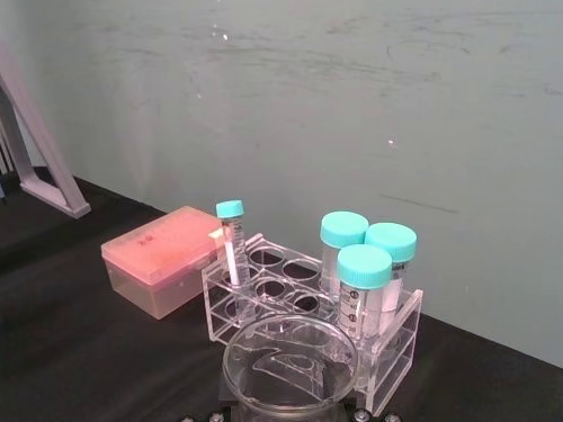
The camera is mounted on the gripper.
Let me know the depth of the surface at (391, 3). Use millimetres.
599
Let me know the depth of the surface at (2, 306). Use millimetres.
435
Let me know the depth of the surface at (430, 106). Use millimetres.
620
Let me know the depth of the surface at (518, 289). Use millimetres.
648
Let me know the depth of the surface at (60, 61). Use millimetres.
1137
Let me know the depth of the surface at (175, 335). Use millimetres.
394
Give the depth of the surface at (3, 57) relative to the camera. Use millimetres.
514
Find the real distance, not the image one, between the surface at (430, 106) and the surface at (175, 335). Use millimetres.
454
